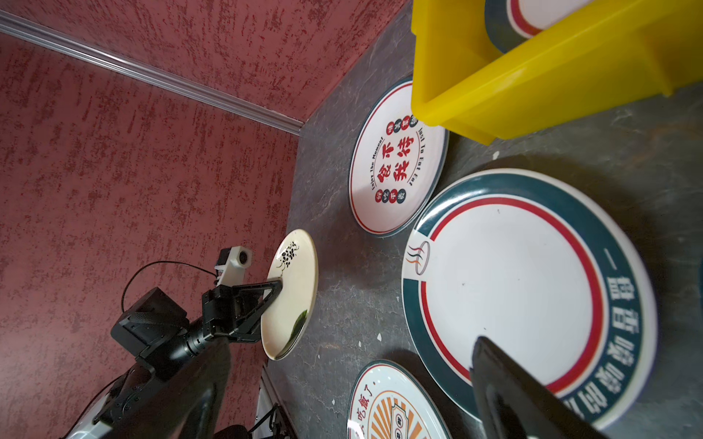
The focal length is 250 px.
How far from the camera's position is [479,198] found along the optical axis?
8.62 inches

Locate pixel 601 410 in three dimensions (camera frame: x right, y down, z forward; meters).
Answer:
(0.137, 0.099, 0.132)

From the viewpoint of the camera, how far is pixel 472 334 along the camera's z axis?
21.0cm

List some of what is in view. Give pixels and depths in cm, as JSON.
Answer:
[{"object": "green-rimmed plate", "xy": [525, 289], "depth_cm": 18.1}]

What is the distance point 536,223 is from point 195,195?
2.607 ft

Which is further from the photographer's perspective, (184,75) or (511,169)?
(184,75)

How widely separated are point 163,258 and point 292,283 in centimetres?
53.2

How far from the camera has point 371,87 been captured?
1.483ft

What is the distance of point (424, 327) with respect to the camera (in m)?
0.246

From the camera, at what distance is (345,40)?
516 mm

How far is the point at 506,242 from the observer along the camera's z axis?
7.79 inches

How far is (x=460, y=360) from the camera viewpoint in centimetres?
21.3

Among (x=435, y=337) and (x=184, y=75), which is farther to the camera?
(x=184, y=75)

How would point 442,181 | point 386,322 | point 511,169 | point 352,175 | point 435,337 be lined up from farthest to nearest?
point 352,175
point 386,322
point 442,181
point 435,337
point 511,169

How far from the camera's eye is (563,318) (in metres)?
0.159

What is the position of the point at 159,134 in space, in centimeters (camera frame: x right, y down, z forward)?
(-52.7, -20.9, 68.7)

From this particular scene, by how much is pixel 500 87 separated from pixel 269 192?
0.772 meters

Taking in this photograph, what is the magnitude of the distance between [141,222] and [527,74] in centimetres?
83.1
